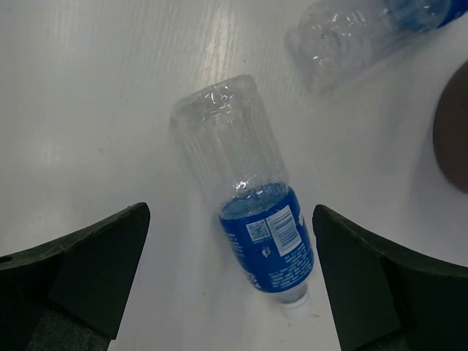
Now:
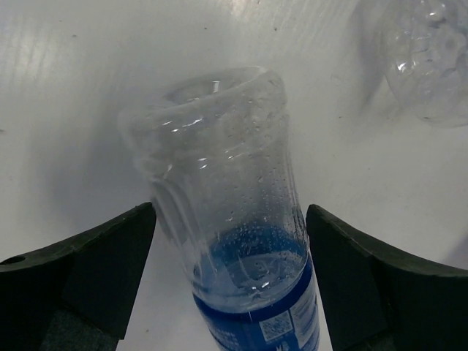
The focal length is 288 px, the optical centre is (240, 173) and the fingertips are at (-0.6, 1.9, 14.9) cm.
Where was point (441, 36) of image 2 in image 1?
[327, 41]
